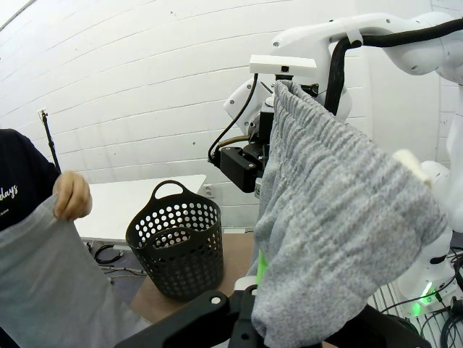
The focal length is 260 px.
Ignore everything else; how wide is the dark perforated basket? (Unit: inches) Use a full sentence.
The real-world width of the dark perforated basket is close to 10.6 inches.

